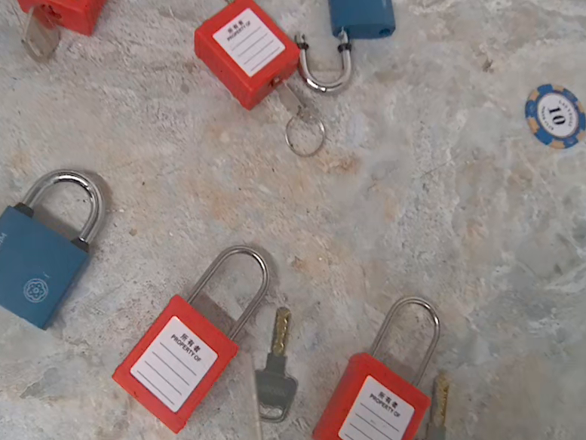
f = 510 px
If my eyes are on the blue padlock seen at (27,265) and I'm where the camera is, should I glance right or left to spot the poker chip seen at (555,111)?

right

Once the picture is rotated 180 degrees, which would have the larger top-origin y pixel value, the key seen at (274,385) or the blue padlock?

the blue padlock

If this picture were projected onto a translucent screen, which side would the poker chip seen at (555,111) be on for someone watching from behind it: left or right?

left

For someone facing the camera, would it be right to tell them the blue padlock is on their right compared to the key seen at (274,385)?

yes

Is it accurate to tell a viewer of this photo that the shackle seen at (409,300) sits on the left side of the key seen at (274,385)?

no

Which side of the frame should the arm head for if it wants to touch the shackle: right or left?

right

